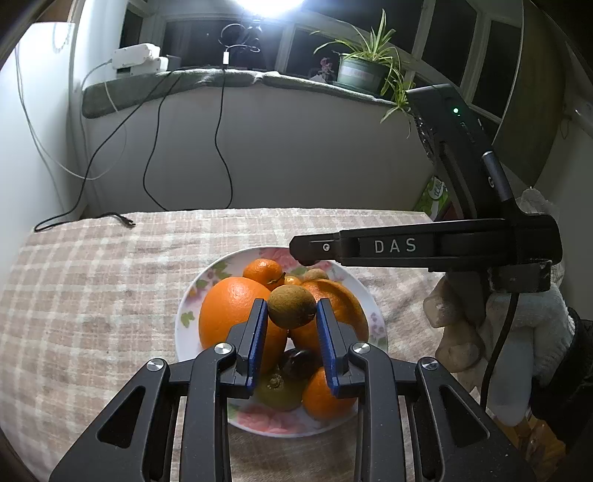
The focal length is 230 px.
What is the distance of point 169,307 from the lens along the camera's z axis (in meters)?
0.193

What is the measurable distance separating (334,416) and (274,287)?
0.376 ft

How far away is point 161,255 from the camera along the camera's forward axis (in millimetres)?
236

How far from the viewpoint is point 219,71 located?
14.25 inches

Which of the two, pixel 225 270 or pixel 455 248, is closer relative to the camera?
pixel 455 248

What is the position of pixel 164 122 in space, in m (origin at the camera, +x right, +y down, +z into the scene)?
(-0.281, -0.273, 0.390)

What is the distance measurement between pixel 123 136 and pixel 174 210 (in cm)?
24.9

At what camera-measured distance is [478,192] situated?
0.257 ft

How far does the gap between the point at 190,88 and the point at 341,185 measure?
0.506 metres

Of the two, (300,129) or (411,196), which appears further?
(411,196)

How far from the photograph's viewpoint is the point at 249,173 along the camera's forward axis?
1.846 feet

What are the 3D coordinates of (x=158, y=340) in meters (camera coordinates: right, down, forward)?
(-0.119, 0.083, 0.166)

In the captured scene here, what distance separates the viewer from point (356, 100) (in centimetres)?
48.9

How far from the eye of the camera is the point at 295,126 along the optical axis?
505 millimetres

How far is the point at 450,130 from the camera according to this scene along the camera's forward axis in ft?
0.272

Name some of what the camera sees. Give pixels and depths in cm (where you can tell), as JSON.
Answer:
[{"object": "checked bench", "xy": [92, 289]}, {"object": "brown kiwi", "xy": [291, 306], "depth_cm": 11.3}]

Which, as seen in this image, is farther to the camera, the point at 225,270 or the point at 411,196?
the point at 411,196

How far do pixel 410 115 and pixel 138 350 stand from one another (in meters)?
0.808
